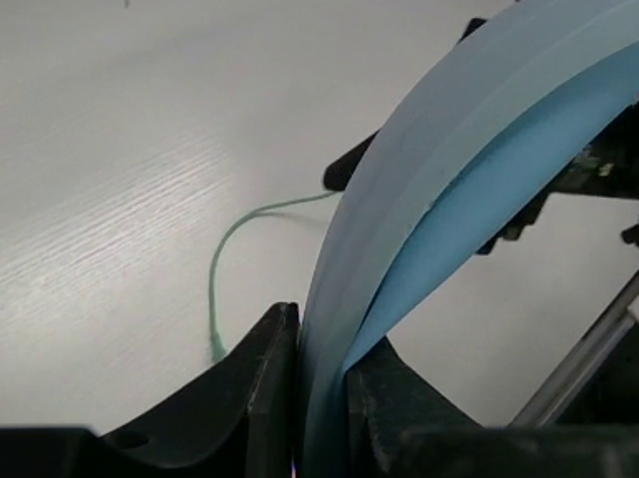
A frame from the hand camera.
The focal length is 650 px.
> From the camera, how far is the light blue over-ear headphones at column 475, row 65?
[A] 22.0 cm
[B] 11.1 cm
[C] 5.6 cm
B
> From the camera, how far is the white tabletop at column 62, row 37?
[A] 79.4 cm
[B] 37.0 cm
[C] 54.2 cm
C
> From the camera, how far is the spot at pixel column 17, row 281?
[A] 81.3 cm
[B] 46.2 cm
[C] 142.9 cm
B
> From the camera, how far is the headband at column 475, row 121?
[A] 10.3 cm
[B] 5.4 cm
A
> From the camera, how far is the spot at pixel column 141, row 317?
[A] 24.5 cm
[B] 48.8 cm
B
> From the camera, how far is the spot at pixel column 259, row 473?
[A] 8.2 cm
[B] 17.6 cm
A
